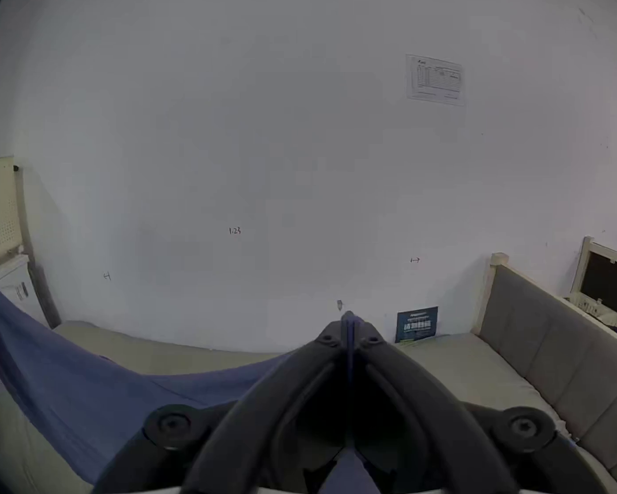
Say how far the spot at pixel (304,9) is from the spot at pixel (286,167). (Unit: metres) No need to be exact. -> 0.54 metres
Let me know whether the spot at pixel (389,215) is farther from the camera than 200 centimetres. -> No
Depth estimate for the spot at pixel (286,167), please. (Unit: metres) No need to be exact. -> 0.74 metres
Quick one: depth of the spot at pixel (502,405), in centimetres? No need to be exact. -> 49 centimetres
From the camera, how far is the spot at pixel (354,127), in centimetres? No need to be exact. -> 70 centimetres
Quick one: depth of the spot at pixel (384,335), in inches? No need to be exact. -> 37 inches
